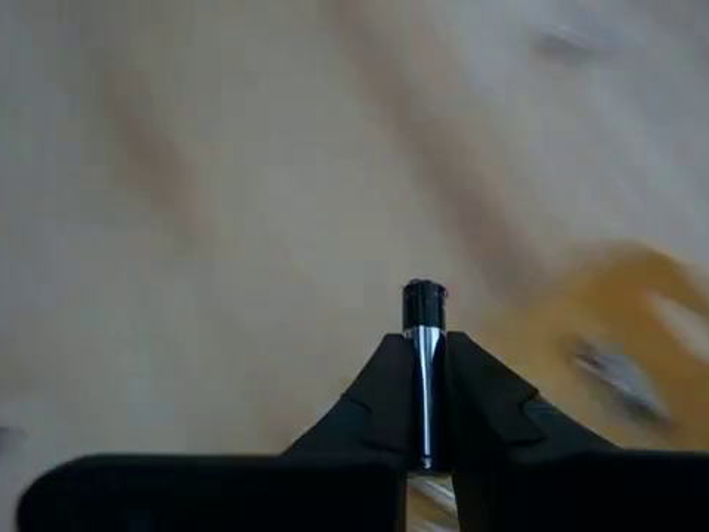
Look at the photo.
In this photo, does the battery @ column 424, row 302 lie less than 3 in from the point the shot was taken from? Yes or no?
No
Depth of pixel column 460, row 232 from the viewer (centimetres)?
24.2 cm
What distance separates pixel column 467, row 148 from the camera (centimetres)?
25.8 cm
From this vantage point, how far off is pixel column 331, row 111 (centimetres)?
25.9 cm
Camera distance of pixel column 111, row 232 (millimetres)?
227 mm
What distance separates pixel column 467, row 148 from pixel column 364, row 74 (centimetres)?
7.1 cm
